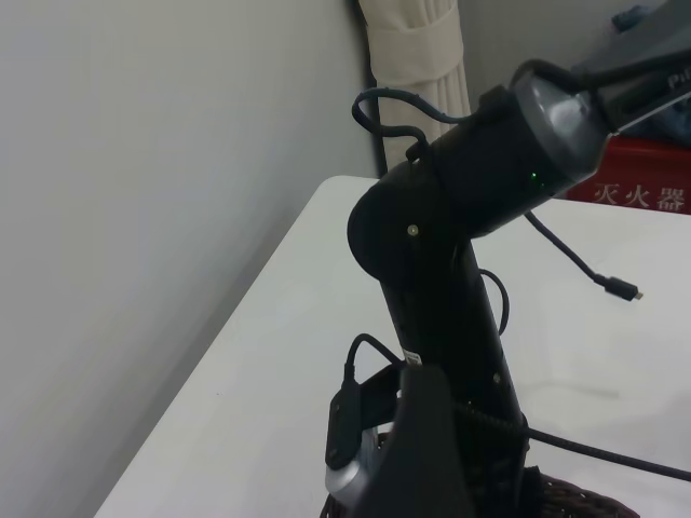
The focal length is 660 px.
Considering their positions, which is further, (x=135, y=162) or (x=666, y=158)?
(x=666, y=158)

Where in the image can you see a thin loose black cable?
(578, 262)

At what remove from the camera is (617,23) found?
120.0 centimetres

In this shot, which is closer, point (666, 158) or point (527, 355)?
point (527, 355)

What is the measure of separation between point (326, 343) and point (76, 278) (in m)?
0.268

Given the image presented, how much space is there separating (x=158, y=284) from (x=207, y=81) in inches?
9.48

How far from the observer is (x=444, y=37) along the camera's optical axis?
108.2cm

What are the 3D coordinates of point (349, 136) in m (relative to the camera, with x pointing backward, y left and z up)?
(-1.171, 0.006, 0.232)

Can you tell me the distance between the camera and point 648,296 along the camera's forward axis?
686 millimetres

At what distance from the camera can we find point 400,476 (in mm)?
90

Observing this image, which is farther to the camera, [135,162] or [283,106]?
[283,106]

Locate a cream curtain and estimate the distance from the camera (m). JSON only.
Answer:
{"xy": [416, 55], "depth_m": 1.091}

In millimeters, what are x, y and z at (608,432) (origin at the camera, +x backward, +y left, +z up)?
(-595, -228, -148)

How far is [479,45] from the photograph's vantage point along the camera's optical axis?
4.434 ft

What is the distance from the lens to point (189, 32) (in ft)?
2.369

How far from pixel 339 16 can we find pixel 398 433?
104.3 cm

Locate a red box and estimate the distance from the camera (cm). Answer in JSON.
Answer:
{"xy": [637, 178], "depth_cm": 121.6}

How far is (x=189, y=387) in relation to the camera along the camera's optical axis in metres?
0.740

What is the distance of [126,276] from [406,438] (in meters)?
0.645

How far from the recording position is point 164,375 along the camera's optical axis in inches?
30.98
